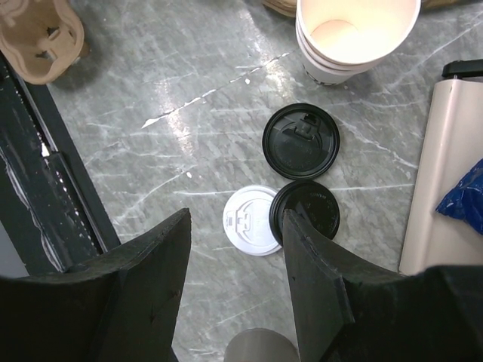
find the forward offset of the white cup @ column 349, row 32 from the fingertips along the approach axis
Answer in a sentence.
The axial distance from the jaws to the white cup @ column 349, row 32 is 239 mm.
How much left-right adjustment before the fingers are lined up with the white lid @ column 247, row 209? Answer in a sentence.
The side-to-side move that centers the gripper on the white lid @ column 247, row 209 is 4 mm right.
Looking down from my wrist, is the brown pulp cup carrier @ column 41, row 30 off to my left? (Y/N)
Y.
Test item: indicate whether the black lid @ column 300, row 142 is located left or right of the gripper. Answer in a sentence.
Relative to the end effector, the black lid @ column 300, row 142 falls on the right.
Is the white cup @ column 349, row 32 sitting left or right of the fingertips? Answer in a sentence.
Horizontally, the white cup @ column 349, row 32 is offset from the gripper to the right.
